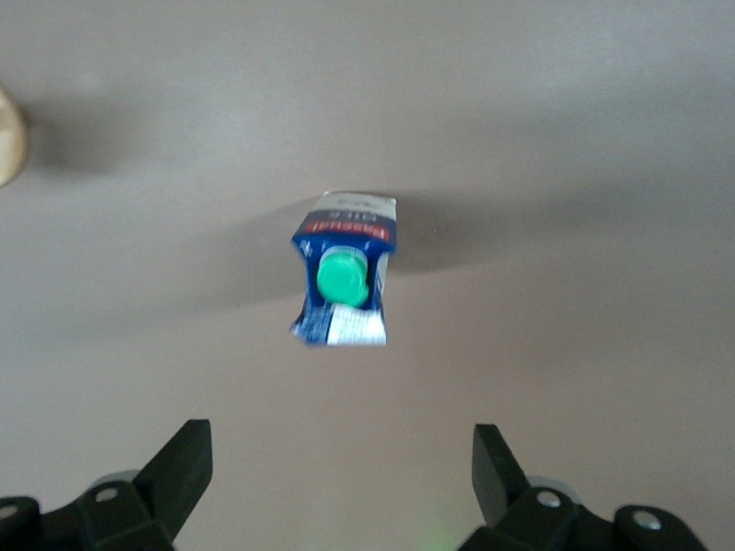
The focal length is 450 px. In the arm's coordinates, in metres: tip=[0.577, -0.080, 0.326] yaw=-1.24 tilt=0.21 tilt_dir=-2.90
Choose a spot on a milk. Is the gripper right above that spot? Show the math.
Milk: at (341, 284)
Spot straight below the gripper: (358, 319)
Offset right in the picture ≈ -0.009 m
Offset up in the picture ≈ 0.025 m
Picture right, in the arm's axes = (cos(yaw), sin(yaw)) = (cos(-1.24), sin(-1.24)) = (0.325, -0.946)
Picture up, in the arm's axes = (-sin(yaw), cos(yaw)) = (0.946, 0.325)
Move = offset right · picture right + offset up · picture up = -0.009 · (0.325, -0.946) + 0.025 · (0.946, 0.325) = (0.021, 0.017) m
New position = tip + move = (0.577, -0.080) + (0.021, 0.017) = (0.598, -0.063) m
Distance to move = √(0.021² + 0.017²) = 0.027 m
Lined up (within 0.02 m)? 0.027 ≥ 0.02, so no
